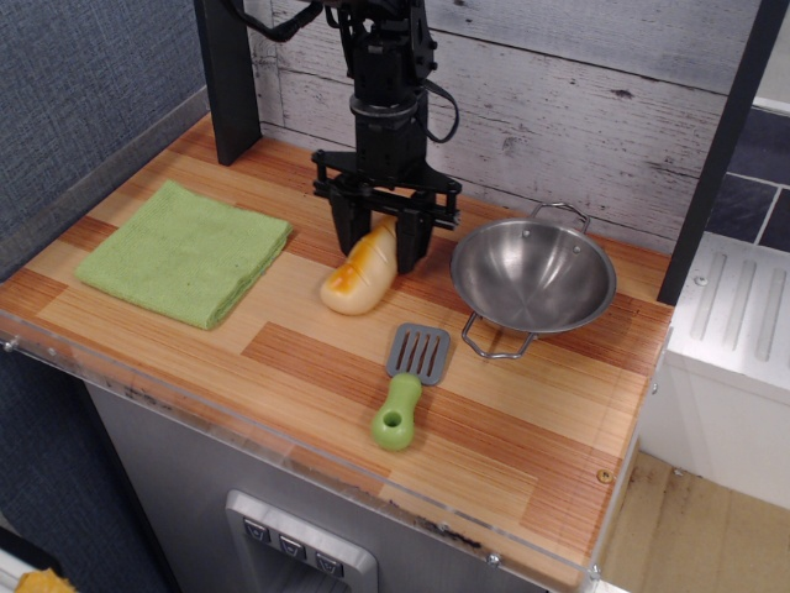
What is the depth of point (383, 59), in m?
0.415
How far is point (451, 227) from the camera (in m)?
0.461
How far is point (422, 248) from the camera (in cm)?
49.8
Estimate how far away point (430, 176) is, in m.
0.461
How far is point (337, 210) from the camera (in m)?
0.485
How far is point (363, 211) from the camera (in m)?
0.503
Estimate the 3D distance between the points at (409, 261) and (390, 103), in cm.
10.2
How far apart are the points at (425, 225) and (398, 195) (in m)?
0.027
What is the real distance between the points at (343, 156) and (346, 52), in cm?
7.4
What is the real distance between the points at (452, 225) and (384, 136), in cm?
6.9
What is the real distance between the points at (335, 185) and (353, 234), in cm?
3.7
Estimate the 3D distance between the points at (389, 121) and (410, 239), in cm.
7.5
